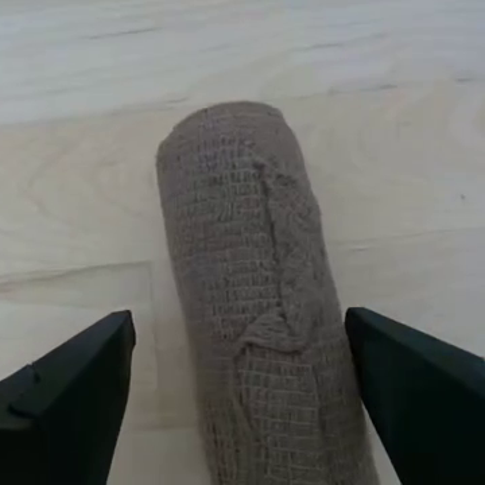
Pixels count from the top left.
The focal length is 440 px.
EE-frame delta to the brown roll near x=263, y=291 (centimetres) = 0.4 right, then 1.4 up, then 1.0 back
